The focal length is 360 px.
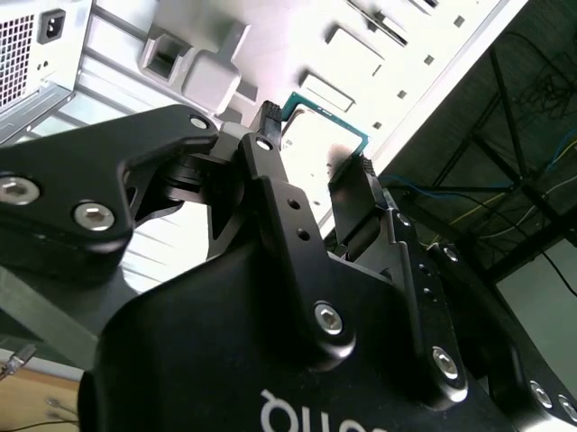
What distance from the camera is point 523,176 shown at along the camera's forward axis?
101.3 cm

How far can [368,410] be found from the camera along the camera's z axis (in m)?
0.065

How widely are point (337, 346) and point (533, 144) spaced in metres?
1.590

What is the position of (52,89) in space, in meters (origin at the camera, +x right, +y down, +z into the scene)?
(-0.220, -0.118, 0.332)

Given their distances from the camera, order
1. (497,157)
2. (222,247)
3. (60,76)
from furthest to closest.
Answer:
(497,157) → (60,76) → (222,247)

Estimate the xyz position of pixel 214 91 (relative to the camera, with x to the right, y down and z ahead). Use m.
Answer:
(-0.044, -0.076, 0.218)

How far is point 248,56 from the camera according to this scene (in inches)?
13.26

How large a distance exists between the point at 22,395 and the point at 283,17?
3.858 ft

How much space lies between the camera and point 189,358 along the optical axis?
57 mm

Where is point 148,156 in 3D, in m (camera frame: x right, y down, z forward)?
(-0.034, -0.014, 0.087)

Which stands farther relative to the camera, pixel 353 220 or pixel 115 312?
pixel 353 220

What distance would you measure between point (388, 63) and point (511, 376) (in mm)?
317

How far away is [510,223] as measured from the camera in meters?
1.529

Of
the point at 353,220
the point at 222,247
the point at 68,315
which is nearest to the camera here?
the point at 68,315

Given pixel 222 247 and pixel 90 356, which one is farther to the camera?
pixel 222 247

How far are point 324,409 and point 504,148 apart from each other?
151.3 centimetres

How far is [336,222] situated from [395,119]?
27.8 centimetres

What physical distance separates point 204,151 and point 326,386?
0.073 m

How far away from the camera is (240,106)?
36.6 centimetres

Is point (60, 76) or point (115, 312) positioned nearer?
point (115, 312)

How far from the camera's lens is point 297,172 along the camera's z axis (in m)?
0.157

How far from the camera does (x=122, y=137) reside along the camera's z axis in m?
0.086

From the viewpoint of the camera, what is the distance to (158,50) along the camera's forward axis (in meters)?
0.320
